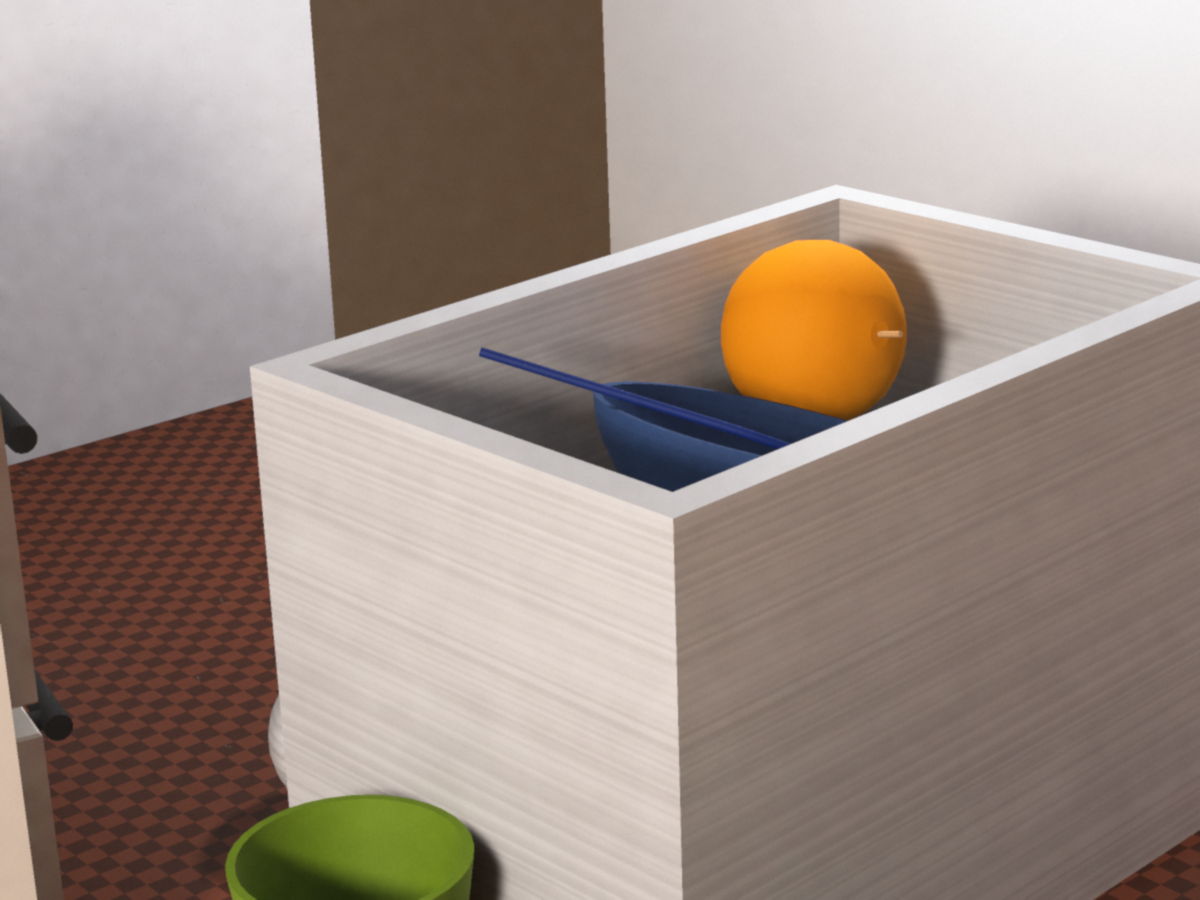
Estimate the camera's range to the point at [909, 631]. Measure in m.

0.789 m

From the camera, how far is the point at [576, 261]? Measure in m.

3.568 m

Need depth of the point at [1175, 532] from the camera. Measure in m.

0.889 m

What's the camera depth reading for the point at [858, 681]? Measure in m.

0.776 m

